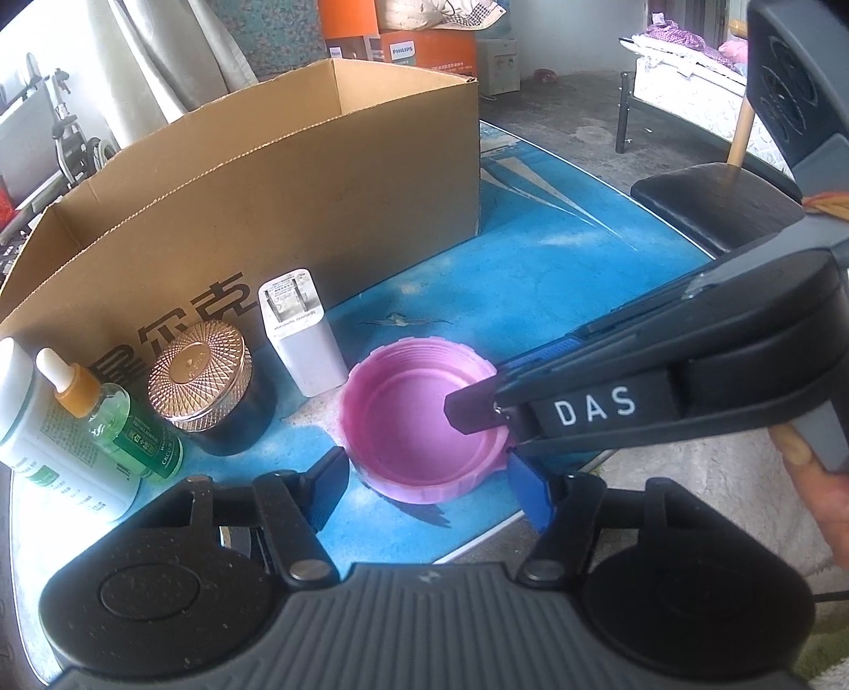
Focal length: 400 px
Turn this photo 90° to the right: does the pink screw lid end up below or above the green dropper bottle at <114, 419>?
Below
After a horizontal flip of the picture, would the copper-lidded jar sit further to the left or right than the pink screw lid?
Right
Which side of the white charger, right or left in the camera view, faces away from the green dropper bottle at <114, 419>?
Right
